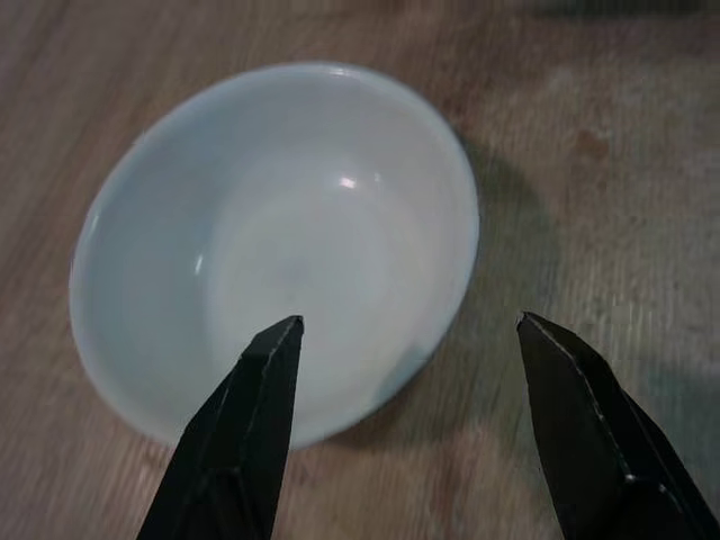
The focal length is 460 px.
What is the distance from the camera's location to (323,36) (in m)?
0.274

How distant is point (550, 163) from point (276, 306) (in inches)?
5.42

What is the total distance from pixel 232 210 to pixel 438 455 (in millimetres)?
139

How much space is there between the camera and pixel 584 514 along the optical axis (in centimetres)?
7.4

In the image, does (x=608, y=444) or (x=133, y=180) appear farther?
(x=133, y=180)

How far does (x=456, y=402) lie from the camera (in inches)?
6.76

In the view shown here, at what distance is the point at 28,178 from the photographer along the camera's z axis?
1.007 ft

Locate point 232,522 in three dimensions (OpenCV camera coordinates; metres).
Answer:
(-0.020, 0.038, 0.068)

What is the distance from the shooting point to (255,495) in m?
0.071

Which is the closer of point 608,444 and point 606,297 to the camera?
point 608,444

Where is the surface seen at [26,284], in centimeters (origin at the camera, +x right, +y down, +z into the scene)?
(-20.0, 1.0, 26.9)

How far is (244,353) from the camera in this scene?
3.38 inches

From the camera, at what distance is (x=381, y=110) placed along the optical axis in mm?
179

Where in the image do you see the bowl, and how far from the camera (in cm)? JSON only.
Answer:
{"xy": [282, 225], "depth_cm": 21.1}

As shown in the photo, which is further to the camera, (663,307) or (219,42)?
(219,42)

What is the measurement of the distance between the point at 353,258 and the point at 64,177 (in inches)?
8.80

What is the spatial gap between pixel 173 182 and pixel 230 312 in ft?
0.207

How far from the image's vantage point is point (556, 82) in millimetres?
221
